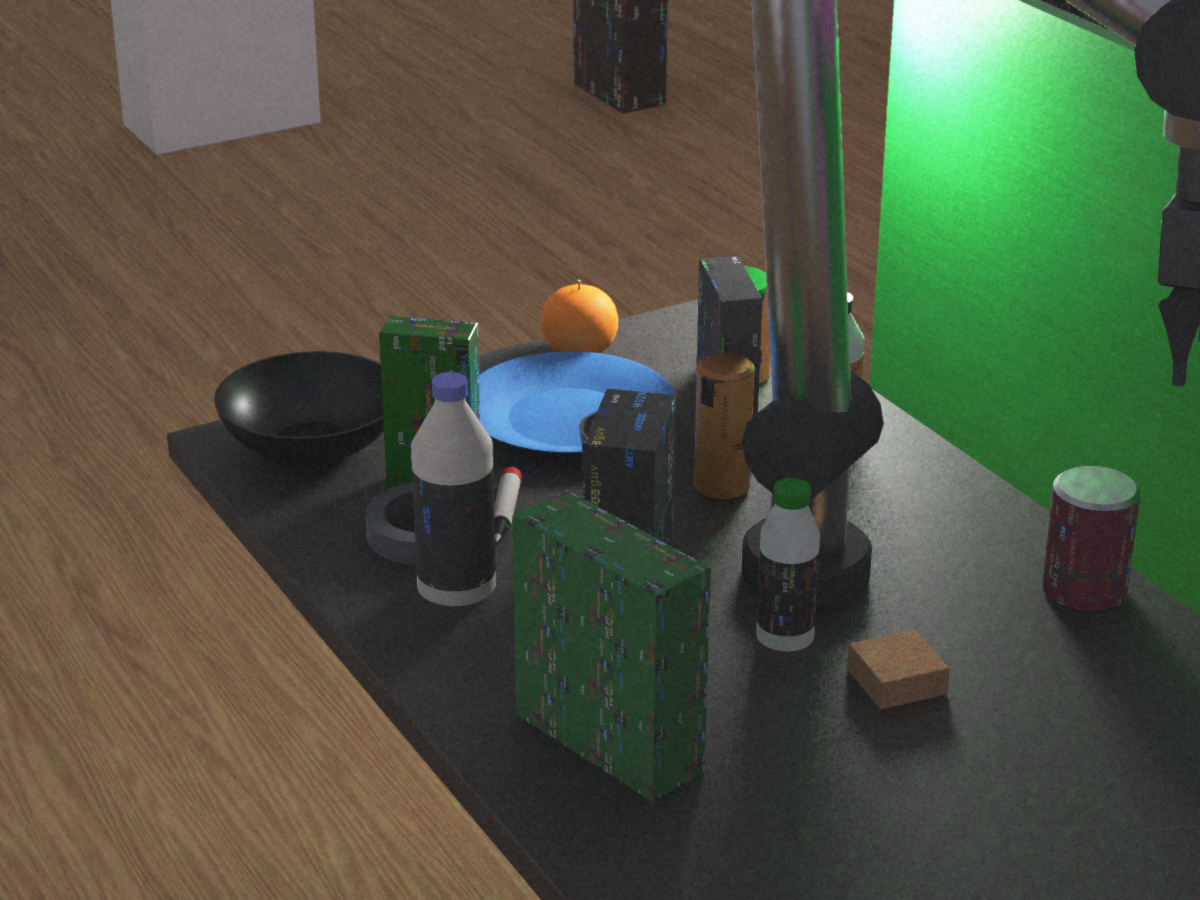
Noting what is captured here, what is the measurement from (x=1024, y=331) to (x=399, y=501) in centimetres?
74.5

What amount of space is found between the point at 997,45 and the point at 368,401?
29.49 inches

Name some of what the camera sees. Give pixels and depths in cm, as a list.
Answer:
- plate (555,395): 235.5 cm
- bottle (453,499): 196.8 cm

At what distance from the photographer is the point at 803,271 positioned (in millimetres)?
1894

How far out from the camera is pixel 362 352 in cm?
417.5

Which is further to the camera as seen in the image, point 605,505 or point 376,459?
point 376,459

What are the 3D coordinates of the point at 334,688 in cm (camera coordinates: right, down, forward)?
(-37.4, 33.6, 326.1)

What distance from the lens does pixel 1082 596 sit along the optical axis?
6.564 ft

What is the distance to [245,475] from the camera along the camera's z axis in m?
2.22

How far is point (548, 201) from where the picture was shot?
4.78 m

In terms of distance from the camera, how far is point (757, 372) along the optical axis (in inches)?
86.02

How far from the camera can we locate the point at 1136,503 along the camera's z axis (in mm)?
1971

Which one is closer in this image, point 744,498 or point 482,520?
point 482,520

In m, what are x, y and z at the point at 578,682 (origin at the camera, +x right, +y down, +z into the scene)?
(-0.017, 0.181, 1.798)

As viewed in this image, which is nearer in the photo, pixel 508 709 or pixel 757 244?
pixel 508 709

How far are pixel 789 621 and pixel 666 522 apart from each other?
15.2 centimetres

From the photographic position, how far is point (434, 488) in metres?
1.97

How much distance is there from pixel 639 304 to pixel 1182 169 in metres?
2.69
